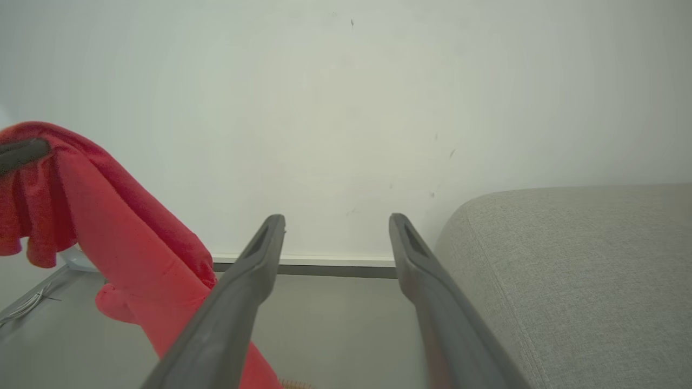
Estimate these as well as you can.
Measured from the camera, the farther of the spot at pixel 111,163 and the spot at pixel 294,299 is the spot at pixel 294,299.
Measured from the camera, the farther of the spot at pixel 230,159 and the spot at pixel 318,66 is the spot at pixel 230,159.
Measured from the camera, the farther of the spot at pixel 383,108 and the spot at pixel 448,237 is the spot at pixel 383,108.
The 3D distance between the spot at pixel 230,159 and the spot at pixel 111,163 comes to 45 cm.
